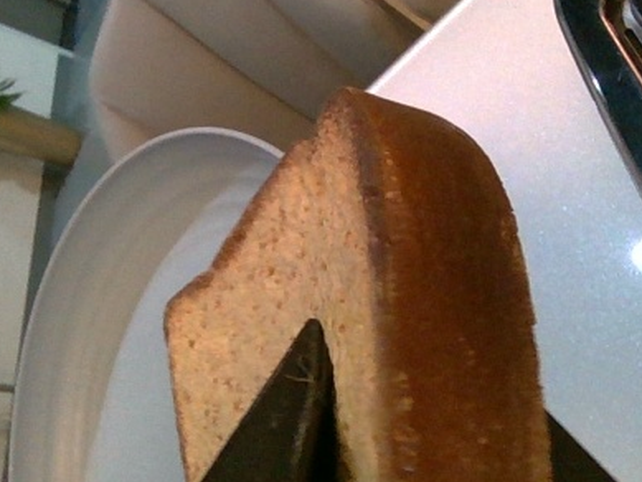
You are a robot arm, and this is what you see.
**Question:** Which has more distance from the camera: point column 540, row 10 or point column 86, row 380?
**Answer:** Point column 540, row 10

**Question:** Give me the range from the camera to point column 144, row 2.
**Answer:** About 0.80 m

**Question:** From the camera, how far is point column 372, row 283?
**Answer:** About 0.07 m

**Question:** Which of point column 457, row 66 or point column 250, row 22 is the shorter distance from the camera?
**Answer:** Point column 457, row 66

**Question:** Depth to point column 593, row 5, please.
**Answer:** About 0.21 m

